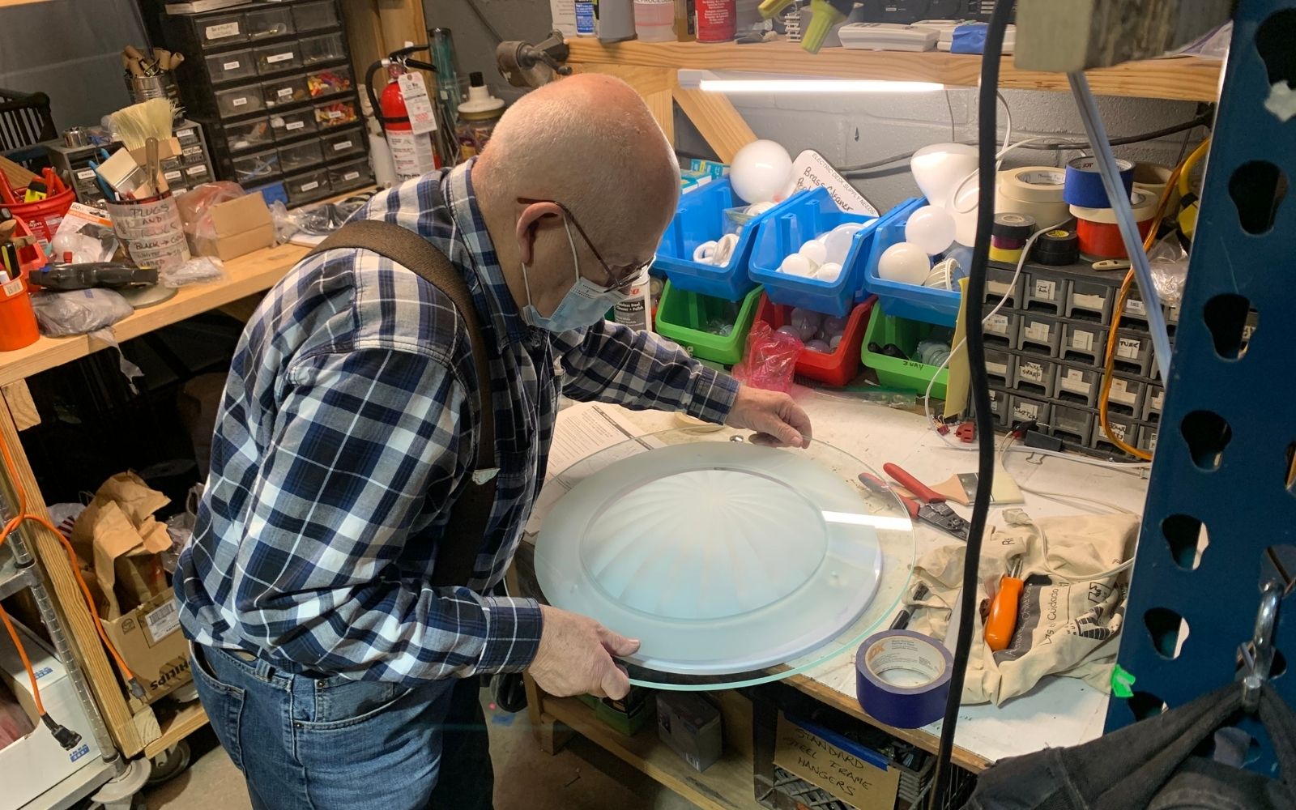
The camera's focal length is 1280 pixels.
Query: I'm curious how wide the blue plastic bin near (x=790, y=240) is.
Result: 0.18 metres
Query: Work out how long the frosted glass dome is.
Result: 0.43 metres
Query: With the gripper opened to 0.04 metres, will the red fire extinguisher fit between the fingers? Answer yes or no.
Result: no
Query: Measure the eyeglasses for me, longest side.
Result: 0.16 metres
